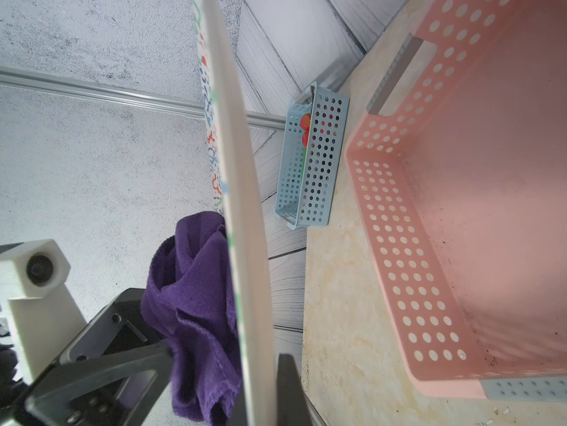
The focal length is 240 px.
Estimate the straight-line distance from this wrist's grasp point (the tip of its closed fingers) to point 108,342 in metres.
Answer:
0.150

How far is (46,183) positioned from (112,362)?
61.7 centimetres

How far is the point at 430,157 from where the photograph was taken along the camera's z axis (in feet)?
1.049

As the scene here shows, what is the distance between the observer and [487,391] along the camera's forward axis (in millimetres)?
166

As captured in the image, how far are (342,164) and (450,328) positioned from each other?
1.092ft

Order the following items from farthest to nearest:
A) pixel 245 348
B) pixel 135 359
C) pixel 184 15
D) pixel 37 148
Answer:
pixel 37 148 → pixel 184 15 → pixel 135 359 → pixel 245 348

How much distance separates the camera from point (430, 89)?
296 millimetres

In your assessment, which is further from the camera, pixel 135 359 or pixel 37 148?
pixel 37 148

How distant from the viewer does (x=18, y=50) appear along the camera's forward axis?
0.461 metres

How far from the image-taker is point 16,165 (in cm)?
49.9

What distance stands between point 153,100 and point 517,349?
76.3 cm

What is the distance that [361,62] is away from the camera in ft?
1.593

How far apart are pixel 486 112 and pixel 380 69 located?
0.216 meters

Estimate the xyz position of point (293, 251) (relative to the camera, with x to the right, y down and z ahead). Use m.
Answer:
(0.026, 0.106, 0.687)

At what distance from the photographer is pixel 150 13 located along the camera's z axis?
417mm

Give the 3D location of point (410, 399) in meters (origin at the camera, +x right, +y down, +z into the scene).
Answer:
(0.159, 0.221, 0.308)

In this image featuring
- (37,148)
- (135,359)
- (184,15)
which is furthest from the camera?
(37,148)

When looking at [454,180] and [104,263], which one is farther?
[104,263]

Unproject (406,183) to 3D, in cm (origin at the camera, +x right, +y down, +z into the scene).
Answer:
(16.8, -3.7, 35.1)

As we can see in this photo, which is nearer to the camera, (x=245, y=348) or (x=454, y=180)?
(x=245, y=348)

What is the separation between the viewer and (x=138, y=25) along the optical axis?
435 millimetres

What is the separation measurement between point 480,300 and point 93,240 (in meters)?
0.710

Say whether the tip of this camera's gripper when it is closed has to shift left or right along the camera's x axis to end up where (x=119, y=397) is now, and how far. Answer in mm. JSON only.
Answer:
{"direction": "left", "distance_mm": 103}

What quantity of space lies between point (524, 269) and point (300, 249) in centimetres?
50.2

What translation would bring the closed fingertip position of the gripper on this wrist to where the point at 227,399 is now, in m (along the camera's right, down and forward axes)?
(-0.021, 0.036, 0.026)

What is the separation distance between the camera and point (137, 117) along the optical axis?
0.601 meters

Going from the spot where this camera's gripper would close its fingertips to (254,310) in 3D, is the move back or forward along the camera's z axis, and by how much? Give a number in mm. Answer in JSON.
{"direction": "back", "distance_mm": 29}
